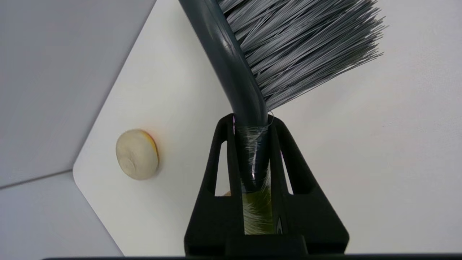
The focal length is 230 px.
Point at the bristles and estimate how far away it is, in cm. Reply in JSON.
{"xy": [299, 46], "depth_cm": 10.6}
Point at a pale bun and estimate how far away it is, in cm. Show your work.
Pixel: (137, 154)
Edge pixels: (131, 129), (143, 180)
Size in pixels = √((143 − 131)² + (180 − 129)²) = 52 px
Real size ≈ 6.9 cm
Depth = focal length × real size / size in pixels = 230 × 6.9 / 52 = 30.5 cm
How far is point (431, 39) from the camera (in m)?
0.18
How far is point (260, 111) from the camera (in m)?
0.10
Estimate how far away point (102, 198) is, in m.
0.40
